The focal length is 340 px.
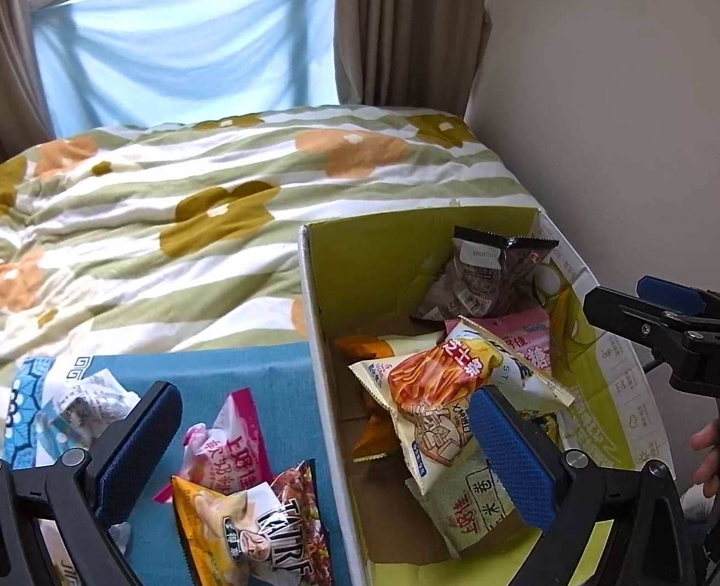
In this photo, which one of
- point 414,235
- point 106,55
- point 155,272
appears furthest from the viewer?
point 106,55

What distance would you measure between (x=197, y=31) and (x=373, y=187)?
91.7 cm

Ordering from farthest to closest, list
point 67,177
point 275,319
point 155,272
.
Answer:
1. point 67,177
2. point 155,272
3. point 275,319

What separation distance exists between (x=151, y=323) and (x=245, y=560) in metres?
0.459

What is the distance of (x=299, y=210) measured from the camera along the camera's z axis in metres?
0.688

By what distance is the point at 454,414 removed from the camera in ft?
0.564

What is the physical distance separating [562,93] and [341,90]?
79.2 centimetres

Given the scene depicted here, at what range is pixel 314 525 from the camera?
0.200 metres

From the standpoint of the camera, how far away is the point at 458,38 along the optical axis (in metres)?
0.956

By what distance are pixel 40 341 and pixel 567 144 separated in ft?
4.407

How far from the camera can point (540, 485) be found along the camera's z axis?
6.5 centimetres

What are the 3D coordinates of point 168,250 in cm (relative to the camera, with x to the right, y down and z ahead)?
(-38.0, -8.5, 60.1)

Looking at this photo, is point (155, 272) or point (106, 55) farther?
point (106, 55)

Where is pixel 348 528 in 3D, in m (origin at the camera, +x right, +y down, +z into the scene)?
(-0.002, 0.111, 0.135)

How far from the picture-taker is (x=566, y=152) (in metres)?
0.763

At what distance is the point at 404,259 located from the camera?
30.8 centimetres

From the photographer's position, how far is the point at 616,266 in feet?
2.188

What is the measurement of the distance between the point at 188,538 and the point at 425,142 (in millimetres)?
984

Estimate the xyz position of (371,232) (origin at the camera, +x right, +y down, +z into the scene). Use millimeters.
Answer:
(10, -50, 277)

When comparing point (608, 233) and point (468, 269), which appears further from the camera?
point (608, 233)

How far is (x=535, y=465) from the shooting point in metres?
0.070

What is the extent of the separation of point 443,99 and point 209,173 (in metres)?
0.951

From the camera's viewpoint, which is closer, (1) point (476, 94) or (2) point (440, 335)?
(2) point (440, 335)
